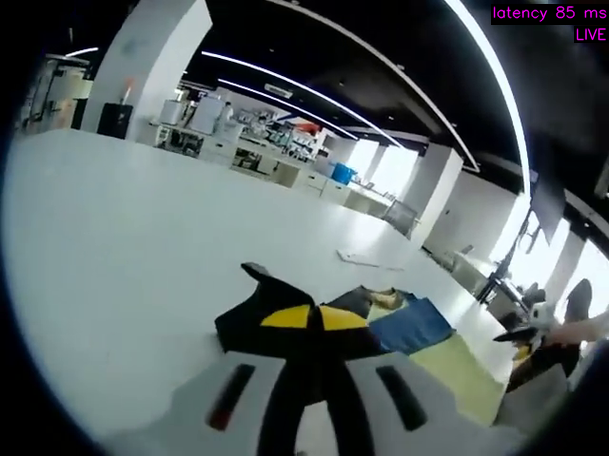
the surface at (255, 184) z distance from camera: 812 mm
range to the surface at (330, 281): 402 mm
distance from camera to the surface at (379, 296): 411 mm
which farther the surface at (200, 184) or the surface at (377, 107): the surface at (377, 107)
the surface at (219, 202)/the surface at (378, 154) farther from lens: the surface at (378, 154)
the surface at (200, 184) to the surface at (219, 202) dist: 128 mm
